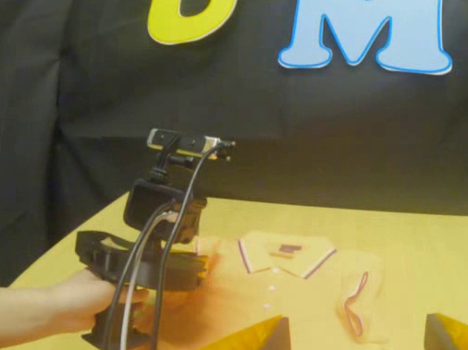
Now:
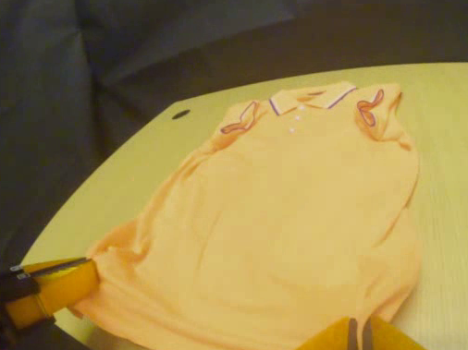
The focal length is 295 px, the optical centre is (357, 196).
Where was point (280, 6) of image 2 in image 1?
[268, 118]
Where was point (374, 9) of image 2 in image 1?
[369, 146]
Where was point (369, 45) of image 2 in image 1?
[353, 184]
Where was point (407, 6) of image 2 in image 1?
[405, 148]
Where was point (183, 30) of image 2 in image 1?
[158, 111]
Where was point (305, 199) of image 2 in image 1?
out of view
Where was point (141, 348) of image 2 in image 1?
out of view
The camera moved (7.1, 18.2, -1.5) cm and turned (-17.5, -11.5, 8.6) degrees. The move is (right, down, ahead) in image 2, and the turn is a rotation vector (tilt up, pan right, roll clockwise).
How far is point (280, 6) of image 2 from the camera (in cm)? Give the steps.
Same point in image 1: (268, 118)
Lens distortion: too large to triangulate
Depth ~ 55.7 cm
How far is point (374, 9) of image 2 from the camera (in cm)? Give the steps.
Same point in image 1: (369, 146)
Lens distortion: too large to triangulate
Depth ~ 55.6 cm
